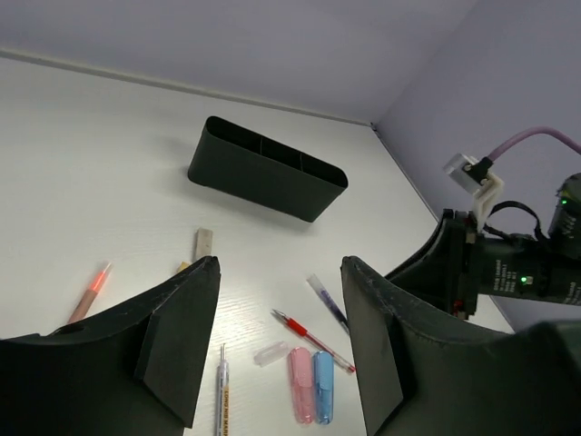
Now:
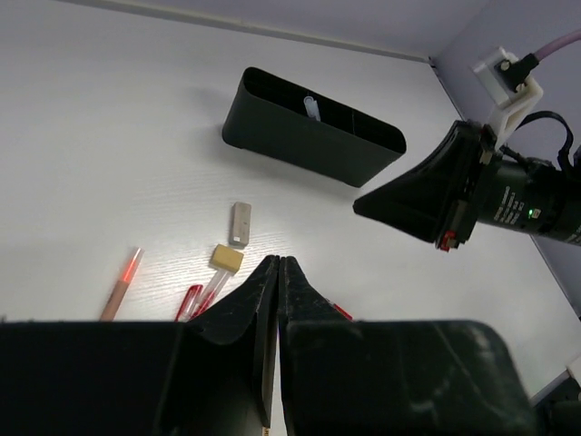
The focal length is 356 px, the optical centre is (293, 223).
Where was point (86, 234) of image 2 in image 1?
[60, 250]
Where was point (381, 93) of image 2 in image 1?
[330, 148]
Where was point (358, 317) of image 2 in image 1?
[316, 331]
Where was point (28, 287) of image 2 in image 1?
[1, 292]
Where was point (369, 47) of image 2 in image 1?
[318, 113]
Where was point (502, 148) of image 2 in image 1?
moved
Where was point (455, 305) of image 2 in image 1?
hidden
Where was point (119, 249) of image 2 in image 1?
[90, 263]
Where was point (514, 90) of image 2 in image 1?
moved
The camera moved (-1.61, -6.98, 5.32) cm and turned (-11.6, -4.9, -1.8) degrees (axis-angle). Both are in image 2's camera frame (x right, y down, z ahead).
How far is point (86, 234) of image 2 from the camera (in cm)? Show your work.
In image 1: (60, 250)
Lens distortion: small
With the camera's turn undone = (60, 250) rotated by (11.6, 4.9, 1.8) degrees = (100, 171)
Shift in y = 171 - 234 = -63 px
Pixels from centre = 171 - 223 = -52 px
Depth = (focal length × move down - pixels from centre × move ahead) / shift = (356 × (-6.98) - (-52) × 5.32) / (-63) = (-2484.88 - (-276.64)) / (-63) = -2208.24 / (-63) = 35.1 cm
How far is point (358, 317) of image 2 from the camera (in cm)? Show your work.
In image 1: (316, 331)
Lens distortion: small
With the camera's turn undone = (316, 331) rotated by (11.6, 4.9, 1.8) degrees = (343, 258)
Shift in y = 258 - 317 = -59 px
Pixels from centre = 258 - 223 = 35 px
Depth = (focal length × move down - pixels from centre × move ahead) / shift = (356 × (-6.98) - 35 × 5.32) / (-59) = (-2484.88 - 186.2) / (-59) = -2671.08 / (-59) = 45.3 cm
